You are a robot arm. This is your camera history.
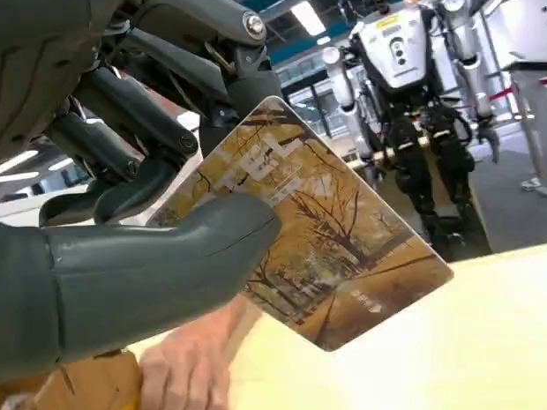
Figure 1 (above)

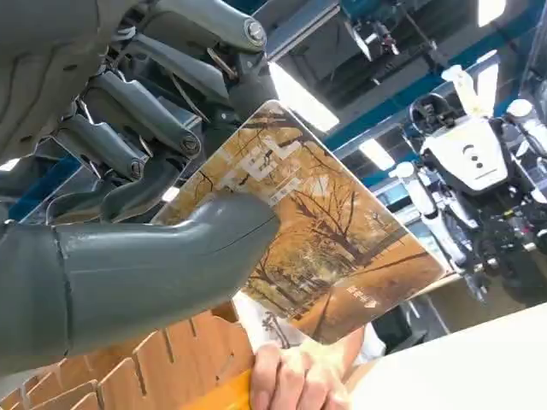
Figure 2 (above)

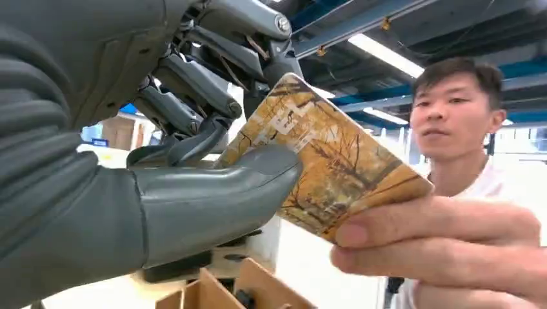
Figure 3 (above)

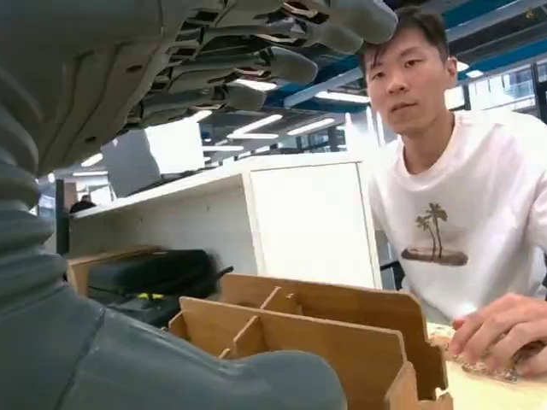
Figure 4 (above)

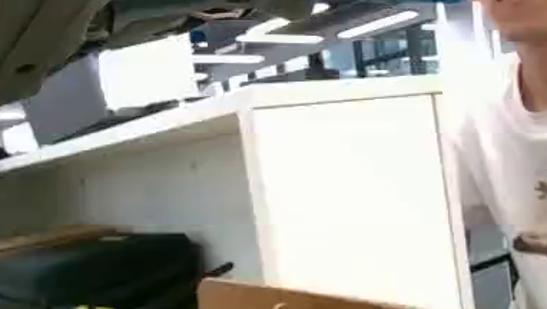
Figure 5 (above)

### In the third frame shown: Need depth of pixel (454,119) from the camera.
roughly 542 millimetres

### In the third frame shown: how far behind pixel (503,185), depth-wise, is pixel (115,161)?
roughly 744 millimetres

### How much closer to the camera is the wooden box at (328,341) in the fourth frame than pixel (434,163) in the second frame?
1213 millimetres

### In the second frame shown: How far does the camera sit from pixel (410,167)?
roughly 1480 millimetres

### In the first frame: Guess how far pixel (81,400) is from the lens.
roughly 221 millimetres

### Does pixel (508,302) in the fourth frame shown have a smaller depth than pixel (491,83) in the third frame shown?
yes

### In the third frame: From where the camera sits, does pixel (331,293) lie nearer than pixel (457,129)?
yes

